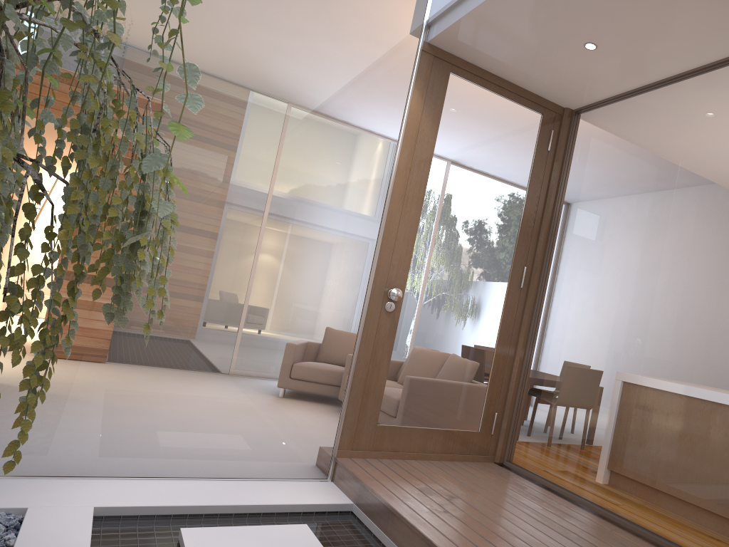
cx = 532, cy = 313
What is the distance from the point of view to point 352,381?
343 cm

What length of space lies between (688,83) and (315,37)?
2.03 m

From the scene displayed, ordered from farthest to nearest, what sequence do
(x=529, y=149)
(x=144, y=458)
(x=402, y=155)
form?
(x=529, y=149) → (x=402, y=155) → (x=144, y=458)

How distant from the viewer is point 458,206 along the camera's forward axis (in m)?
3.74

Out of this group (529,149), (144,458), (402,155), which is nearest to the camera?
(144,458)

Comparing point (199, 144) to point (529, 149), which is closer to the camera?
point (199, 144)

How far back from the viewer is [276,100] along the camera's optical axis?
3098 mm

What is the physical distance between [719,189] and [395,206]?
1.81m

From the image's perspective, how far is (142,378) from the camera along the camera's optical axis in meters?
2.86

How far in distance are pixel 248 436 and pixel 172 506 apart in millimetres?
559

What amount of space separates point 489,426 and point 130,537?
2083 mm

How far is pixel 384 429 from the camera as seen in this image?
11.7 feet

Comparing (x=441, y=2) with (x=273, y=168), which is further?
(x=441, y=2)

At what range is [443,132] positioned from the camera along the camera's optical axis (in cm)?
365

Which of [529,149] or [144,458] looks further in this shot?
[529,149]

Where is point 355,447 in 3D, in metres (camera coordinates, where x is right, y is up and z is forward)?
(-1.01, -0.77, 3.47)

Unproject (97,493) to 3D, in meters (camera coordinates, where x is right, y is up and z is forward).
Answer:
(-1.88, -0.78, 2.61)

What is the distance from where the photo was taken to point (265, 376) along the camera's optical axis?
10.4ft

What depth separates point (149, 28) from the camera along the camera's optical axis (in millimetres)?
2765

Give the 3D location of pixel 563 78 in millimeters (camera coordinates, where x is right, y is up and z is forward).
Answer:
(160, 1448, 3686)

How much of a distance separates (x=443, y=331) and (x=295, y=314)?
0.89 meters

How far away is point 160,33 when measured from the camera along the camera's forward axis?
110 inches

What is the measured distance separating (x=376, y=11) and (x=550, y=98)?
123 centimetres
